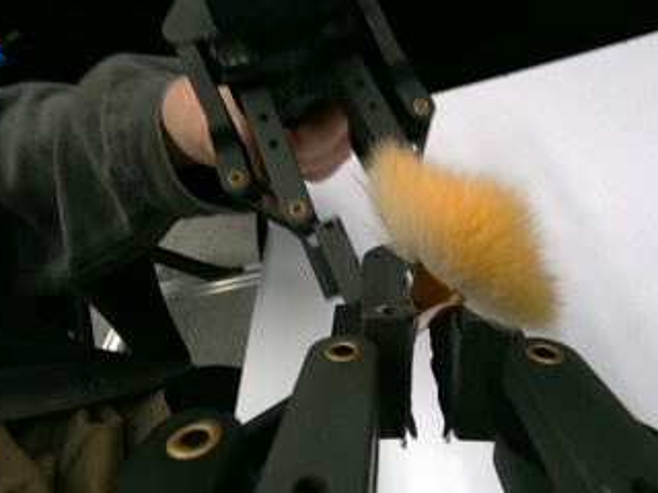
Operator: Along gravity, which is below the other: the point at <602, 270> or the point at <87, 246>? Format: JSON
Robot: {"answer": "point at <602, 270>"}
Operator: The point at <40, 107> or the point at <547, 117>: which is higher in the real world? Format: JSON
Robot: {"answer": "point at <40, 107>"}
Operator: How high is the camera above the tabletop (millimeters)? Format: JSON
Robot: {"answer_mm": 227}
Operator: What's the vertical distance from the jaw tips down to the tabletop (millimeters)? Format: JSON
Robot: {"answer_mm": 146}
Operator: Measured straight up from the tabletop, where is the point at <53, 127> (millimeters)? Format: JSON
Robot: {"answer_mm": 152}
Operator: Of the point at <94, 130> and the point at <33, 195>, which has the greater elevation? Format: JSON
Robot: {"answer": "point at <94, 130>"}
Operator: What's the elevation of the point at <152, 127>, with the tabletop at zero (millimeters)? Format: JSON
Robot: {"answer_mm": 146}
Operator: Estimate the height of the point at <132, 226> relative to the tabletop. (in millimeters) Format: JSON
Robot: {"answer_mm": 86}
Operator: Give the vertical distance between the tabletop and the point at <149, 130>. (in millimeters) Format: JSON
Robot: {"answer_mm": 145}
